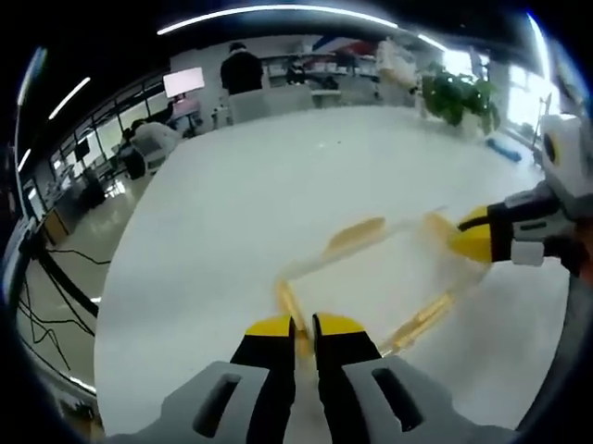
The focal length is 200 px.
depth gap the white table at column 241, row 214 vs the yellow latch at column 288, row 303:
4.4 inches.
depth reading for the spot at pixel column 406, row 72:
40.9 inches.
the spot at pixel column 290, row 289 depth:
6.7 inches.
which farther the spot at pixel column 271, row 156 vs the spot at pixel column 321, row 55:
The spot at pixel column 321, row 55.
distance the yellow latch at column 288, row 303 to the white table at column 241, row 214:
6.2 inches.
